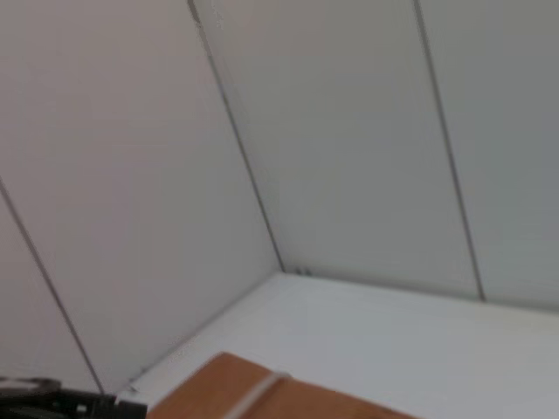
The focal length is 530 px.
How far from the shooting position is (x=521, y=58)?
1.802 feet

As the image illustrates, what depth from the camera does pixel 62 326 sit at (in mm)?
733

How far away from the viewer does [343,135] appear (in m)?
0.769

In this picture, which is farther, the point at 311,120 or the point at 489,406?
the point at 311,120

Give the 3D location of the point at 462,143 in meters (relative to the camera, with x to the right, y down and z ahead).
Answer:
(0.213, -0.081, 0.641)

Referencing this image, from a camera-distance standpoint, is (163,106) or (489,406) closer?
(489,406)

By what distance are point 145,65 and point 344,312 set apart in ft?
1.579

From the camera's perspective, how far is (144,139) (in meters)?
0.809

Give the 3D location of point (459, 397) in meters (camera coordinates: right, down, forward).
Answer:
(0.184, 0.198, 0.564)

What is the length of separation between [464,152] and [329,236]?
307 mm

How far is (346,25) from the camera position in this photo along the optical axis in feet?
2.224

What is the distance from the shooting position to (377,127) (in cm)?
71.9

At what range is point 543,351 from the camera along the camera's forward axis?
592 mm

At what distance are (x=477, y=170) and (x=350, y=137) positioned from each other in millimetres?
190

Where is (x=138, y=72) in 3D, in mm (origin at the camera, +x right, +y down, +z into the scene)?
(-220, -208, 798)

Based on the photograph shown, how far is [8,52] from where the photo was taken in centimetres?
66.7

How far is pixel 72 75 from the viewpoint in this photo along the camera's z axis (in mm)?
727

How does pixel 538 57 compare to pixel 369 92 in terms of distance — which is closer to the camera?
pixel 538 57

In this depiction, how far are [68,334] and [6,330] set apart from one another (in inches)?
3.27

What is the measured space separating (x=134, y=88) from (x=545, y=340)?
0.644 meters

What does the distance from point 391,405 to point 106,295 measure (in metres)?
0.434
